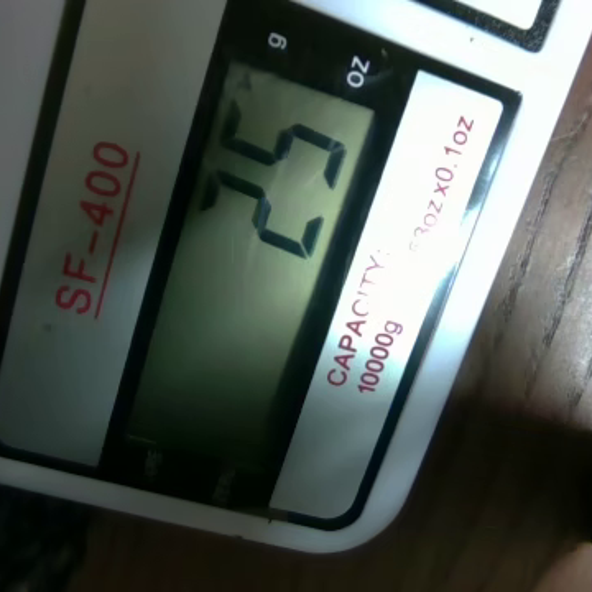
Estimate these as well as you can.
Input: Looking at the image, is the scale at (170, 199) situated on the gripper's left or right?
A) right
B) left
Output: B)
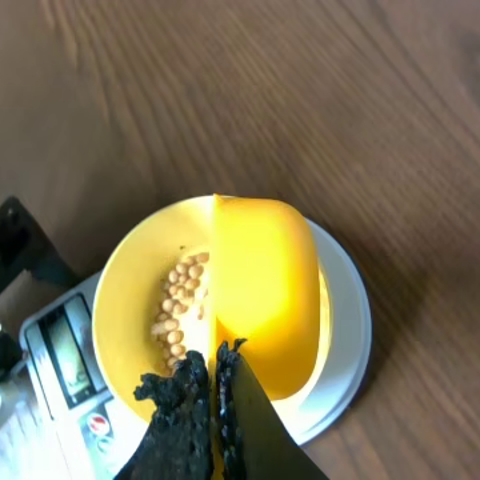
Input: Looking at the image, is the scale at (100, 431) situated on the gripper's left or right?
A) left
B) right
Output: A)
